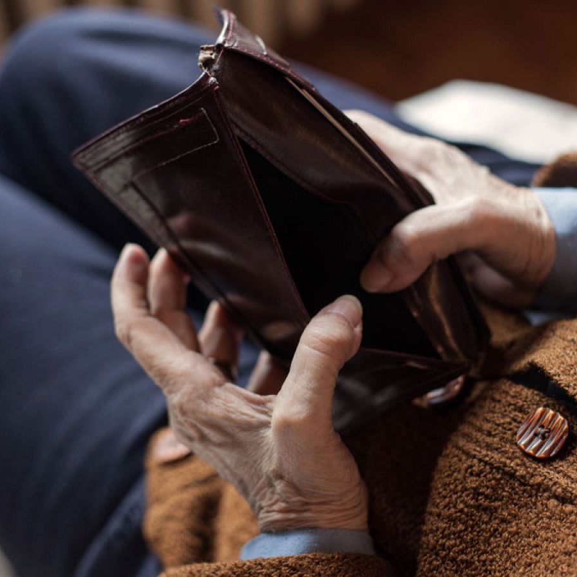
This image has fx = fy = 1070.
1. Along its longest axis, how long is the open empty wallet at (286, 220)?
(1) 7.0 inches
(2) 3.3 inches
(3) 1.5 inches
1
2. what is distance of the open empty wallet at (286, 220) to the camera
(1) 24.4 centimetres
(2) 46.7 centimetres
2
